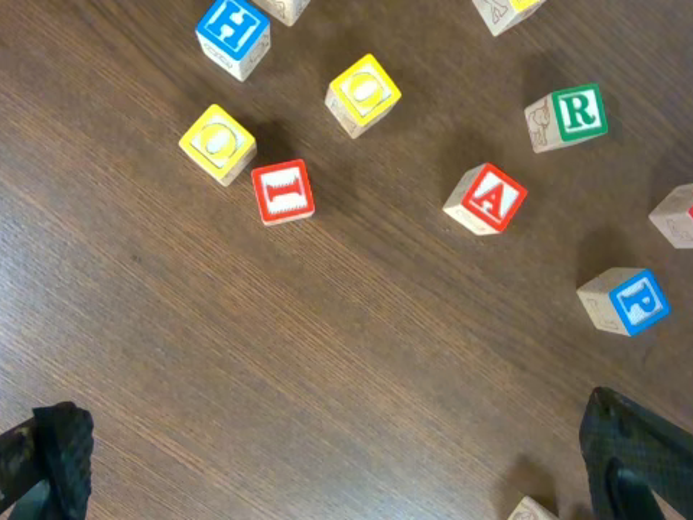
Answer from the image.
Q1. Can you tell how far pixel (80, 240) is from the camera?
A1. It's 270 mm away.

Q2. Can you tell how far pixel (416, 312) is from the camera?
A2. It's 297 mm away.

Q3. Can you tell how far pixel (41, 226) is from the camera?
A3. It's 267 mm away.

